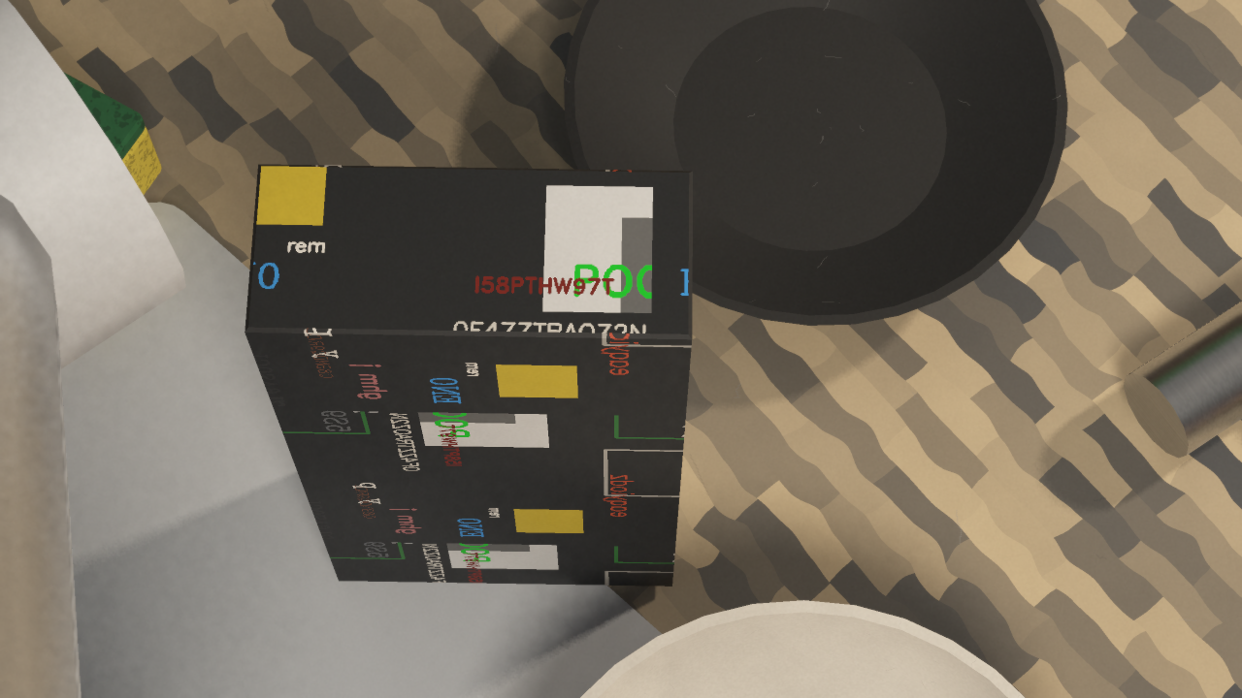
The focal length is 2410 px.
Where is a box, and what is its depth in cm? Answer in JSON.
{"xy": [479, 365], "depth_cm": 49.5}
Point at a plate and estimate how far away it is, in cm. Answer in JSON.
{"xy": [828, 140], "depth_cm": 69.2}
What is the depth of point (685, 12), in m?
0.701
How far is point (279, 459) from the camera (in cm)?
65.7
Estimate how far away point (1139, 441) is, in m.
0.662
